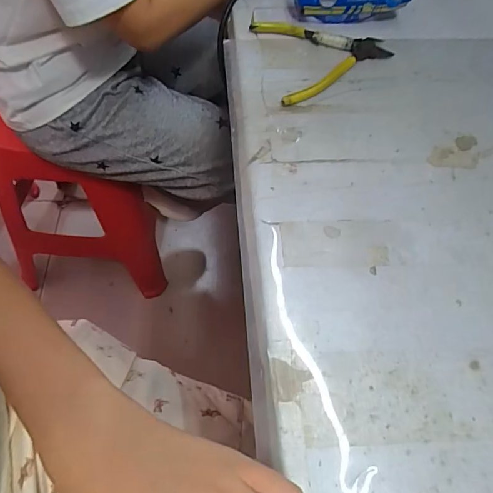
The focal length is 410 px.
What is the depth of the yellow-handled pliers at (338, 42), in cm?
44.6
